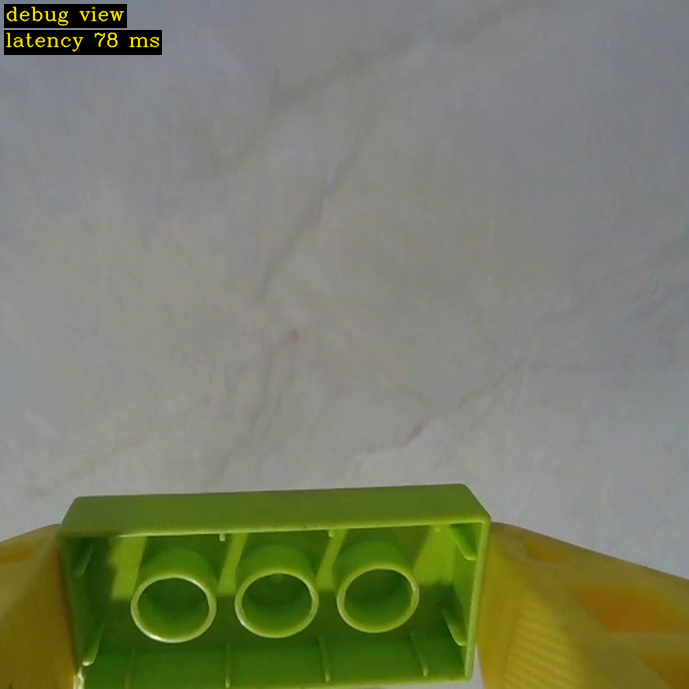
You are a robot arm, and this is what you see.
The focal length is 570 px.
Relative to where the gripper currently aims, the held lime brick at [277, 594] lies 0.0 centimetres to the right and 0.3 centimetres down.
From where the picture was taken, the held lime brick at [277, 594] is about 9.1 centimetres away.
